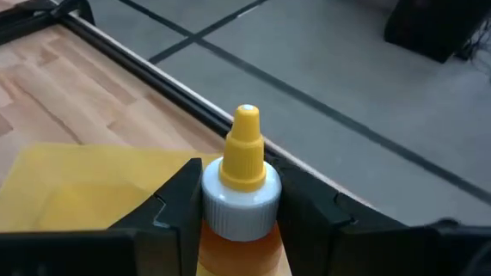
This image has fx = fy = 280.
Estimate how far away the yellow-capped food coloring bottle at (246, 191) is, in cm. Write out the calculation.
Real size ≈ 2.5 cm
Opposite edges: (203, 191), (280, 191)
Apparent size = 280 - 203 = 77 px
Distance from the camera = focal length * real size / apparent size = 280 * 2.5 / 77 = 9.1 cm
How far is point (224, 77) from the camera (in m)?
1.815
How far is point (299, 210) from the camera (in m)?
0.079
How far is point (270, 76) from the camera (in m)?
1.857
